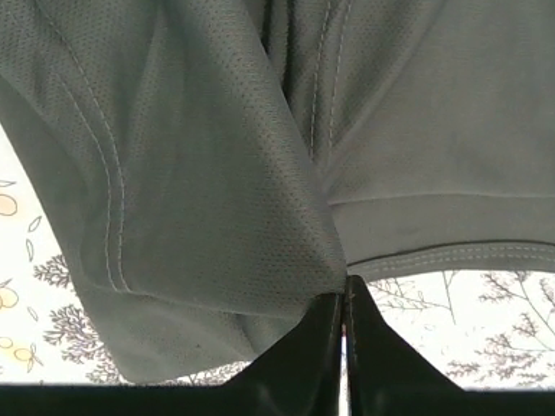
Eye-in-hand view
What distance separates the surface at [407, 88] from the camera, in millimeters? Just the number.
187
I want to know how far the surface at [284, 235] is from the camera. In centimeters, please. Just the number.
14.0
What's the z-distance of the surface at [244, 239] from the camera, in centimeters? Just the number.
14.8
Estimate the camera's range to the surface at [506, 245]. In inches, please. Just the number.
8.7
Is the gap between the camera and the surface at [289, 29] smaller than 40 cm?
yep
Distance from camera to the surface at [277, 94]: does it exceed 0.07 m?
yep
